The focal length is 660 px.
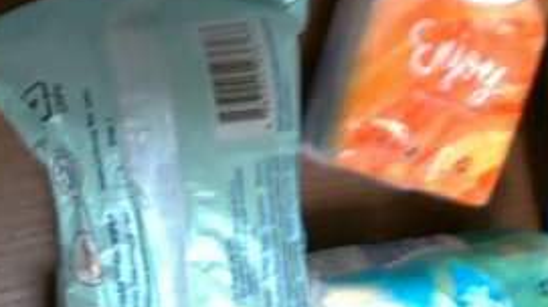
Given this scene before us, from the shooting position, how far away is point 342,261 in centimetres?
17.3

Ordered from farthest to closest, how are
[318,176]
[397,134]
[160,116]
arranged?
[318,176]
[397,134]
[160,116]

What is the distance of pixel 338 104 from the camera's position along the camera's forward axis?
0.158 metres

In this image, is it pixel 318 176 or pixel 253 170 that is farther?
pixel 318 176

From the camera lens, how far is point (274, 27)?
0.156 m

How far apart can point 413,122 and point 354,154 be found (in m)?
0.016

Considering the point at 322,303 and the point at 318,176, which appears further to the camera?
the point at 318,176

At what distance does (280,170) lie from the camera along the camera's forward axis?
0.508ft

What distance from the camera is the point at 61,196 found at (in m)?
0.136

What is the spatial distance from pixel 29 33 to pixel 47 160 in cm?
2.8

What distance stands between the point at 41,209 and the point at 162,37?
56 mm

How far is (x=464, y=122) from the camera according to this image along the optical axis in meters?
0.167

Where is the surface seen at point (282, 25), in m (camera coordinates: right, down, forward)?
(0.001, -0.030, 0.157)

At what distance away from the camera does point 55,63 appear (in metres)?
0.134

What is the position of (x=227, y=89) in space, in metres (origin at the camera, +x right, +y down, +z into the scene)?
(-0.011, -0.014, 0.146)

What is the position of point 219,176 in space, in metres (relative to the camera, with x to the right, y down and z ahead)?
(-0.013, 0.005, 0.147)

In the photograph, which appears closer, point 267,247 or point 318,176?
point 267,247

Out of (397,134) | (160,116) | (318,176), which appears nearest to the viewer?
(160,116)

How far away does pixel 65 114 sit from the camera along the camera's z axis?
13.3 cm

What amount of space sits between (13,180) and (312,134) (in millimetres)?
76

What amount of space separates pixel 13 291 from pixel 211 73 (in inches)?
3.03

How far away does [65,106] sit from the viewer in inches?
5.25

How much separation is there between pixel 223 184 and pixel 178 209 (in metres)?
0.012
